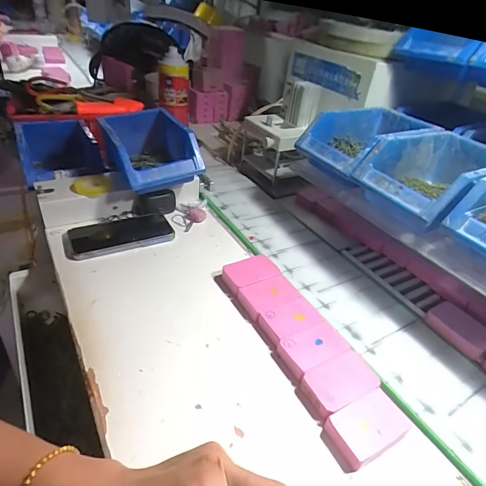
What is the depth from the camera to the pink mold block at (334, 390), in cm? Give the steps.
Edges: (305, 405), (369, 366)
Physical size across the view ≈ 7.4 cm
Apparent size = √((369 − 305)² + (405 − 366)²) = 75 px
Focal length ≈ 350 px
Distance from the camera = focal length × physical size / apparent size = 350 × 7.4 / 75 = 34.5 cm
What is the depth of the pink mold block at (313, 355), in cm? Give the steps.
Edges: (285, 364), (337, 331)
Physical size across the view ≈ 6.9 cm
Apparent size = √((337 − 285)² + (364 − 331)²) = 62 px
Distance from the camera = focal length × physical size / apparent size = 350 × 6.9 / 62 = 39.0 cm
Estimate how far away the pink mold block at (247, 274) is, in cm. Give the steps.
Edges: (224, 281), (272, 261)
Physical size across the view ≈ 7.1 cm
Apparent size = √((272 − 224)² + (281 − 261)²) = 52 px
Distance from the camera = focal length × physical size / apparent size = 350 × 7.1 / 52 = 47.8 cm
